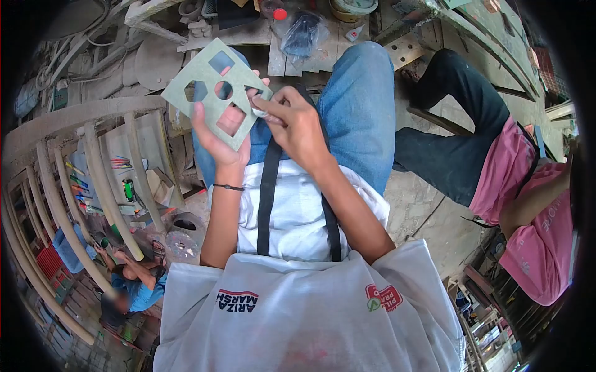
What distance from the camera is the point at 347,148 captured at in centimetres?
30.5

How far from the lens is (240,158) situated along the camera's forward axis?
268 millimetres

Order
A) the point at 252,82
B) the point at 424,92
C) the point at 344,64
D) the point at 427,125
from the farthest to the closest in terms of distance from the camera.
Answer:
the point at 427,125 > the point at 424,92 > the point at 344,64 > the point at 252,82

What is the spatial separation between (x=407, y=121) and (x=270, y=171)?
0.89m

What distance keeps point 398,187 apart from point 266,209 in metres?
0.96

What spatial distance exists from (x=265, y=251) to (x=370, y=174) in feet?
0.71

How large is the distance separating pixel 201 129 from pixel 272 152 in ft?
0.40

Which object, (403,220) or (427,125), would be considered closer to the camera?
(427,125)

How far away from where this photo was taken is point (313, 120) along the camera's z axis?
0.24 metres

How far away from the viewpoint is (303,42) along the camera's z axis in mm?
424

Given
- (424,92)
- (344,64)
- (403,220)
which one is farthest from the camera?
(403,220)

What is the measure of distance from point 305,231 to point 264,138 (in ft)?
0.55

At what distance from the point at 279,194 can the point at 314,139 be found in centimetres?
9.8

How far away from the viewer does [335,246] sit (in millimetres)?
303

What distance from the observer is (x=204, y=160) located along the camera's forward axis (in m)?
0.31

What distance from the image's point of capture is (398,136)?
48.5 cm

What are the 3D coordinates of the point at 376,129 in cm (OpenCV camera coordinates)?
(13.5, -10.1, 28.2)

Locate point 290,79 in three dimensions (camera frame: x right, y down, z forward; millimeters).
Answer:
(-15, -505, 757)

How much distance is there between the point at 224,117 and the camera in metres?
0.26

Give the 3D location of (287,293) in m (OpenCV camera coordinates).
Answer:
(-0.009, 0.134, 0.224)

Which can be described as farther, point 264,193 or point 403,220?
point 403,220

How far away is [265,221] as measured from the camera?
0.947 feet

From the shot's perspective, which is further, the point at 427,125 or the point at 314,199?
the point at 427,125
